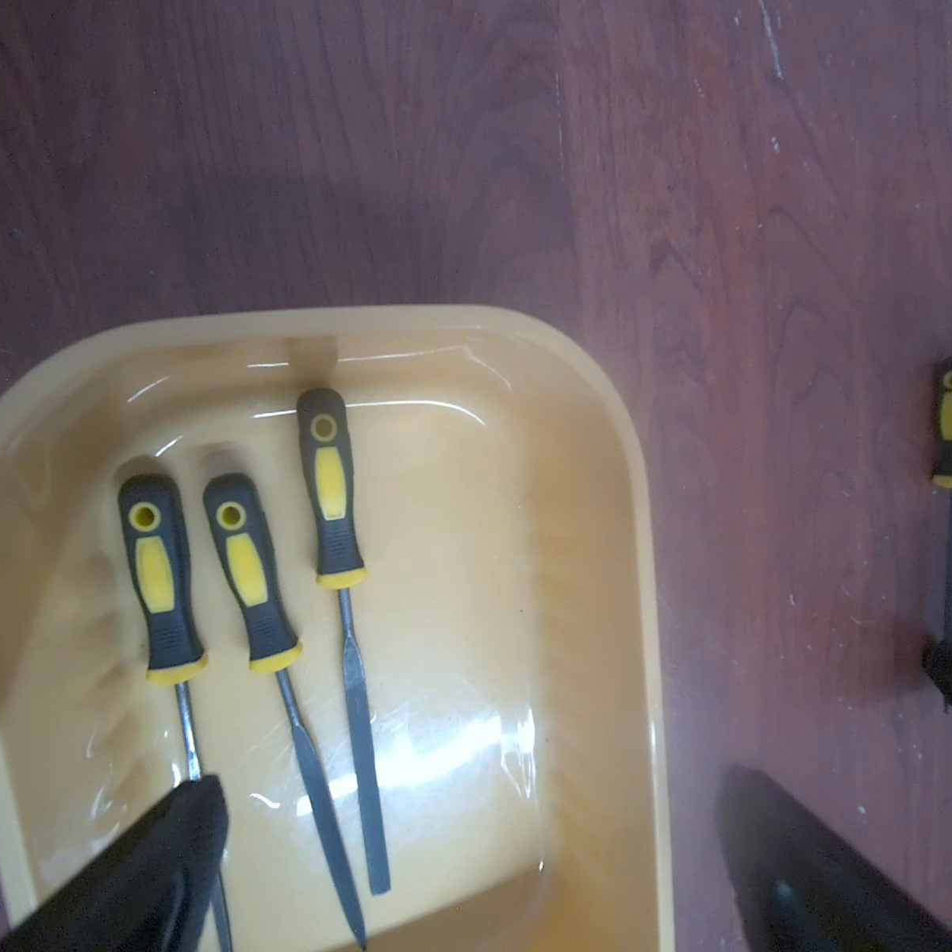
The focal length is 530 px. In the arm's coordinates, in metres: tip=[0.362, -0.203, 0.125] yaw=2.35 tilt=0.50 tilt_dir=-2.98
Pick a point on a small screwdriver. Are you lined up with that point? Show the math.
Small screwdriver: at (147, 497)
Going straight down, the gripper lands at: (387, 615)
Gap right in the image ≈ -0.074 m
Gap up in the image ≈ 0.045 m
Image right, in the arm's axes = (cos(yaw), sin(yaw)) = (cos(2.35), sin(2.35)) = (-0.703, 0.711)
Image up, in the arm's axes = (-sin(yaw), cos(yaw)) = (-0.711, -0.703)
Move = gap right × image right + gap up × image up = -0.074 × (-0.703, 0.711) + 0.045 × (-0.711, -0.703) = (0.020, -0.084) m
Target = tip + move = (0.362, -0.203) + (0.020, -0.084) = (0.382, -0.287) m
Length of the move = √(0.020² + (-0.084)²) = 0.086 m
Lined up (within 0.02 m)? 0.086 ≥ 0.02, so no
